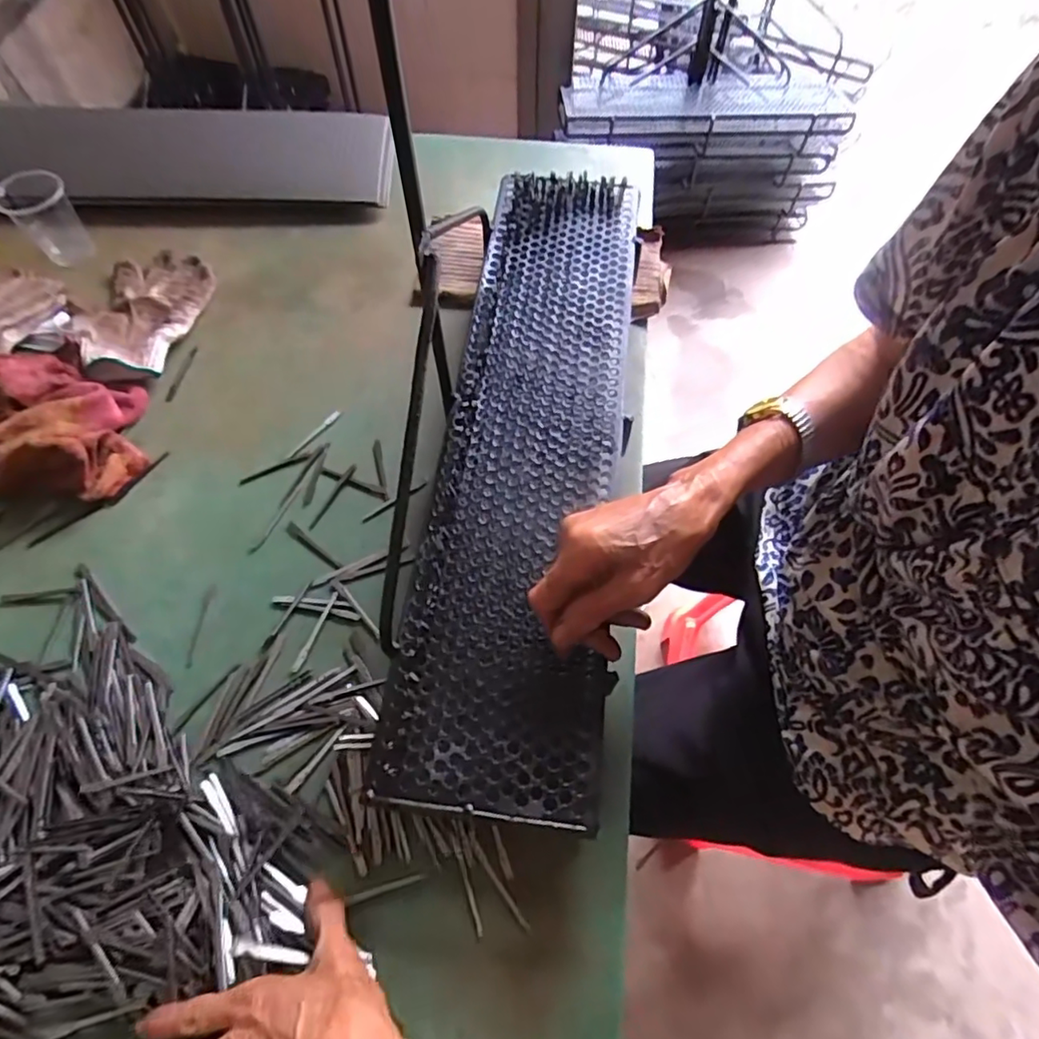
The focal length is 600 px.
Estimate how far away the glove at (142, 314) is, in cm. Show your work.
Edge pixels: (167, 250), (87, 368)
Physical size ≈ 15.0 cm
Size in pixels = √((167 - 87)² + (368 - 250)²) = 143 px
Depth = focal length × physical size / size in pixels = 600 × 15.0 / 143 = 62.9 cm
